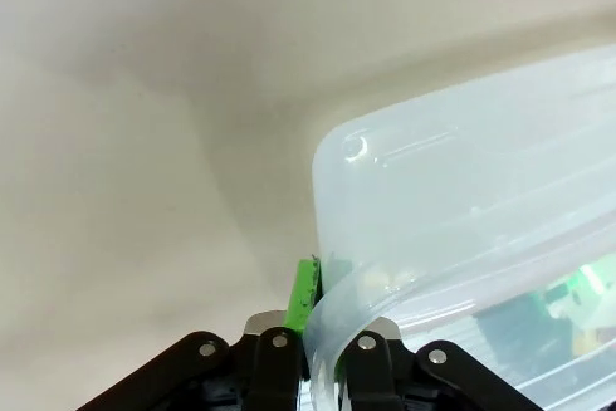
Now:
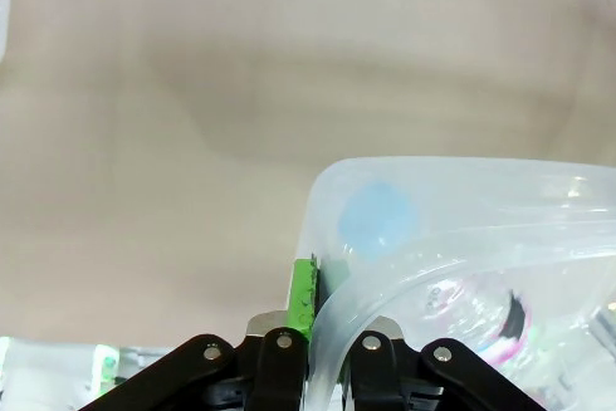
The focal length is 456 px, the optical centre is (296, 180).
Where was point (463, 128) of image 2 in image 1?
out of view
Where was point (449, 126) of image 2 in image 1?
[130, 3]
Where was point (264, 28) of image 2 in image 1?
out of view
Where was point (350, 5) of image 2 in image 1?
out of view
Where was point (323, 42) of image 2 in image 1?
out of view
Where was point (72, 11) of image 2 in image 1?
out of view
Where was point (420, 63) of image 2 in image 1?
out of view
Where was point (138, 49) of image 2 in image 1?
out of view
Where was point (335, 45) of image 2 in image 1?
out of view
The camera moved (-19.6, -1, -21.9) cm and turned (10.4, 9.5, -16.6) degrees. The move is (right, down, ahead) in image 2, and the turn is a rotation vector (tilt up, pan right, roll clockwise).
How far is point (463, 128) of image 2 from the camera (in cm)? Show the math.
Match in image 1: out of view, so can't triangulate
Depth ≈ 37.1 cm
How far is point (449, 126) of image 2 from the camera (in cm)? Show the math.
Match in image 1: (130, 3)
Lens distortion: too large to triangulate
Depth ≈ 36.7 cm
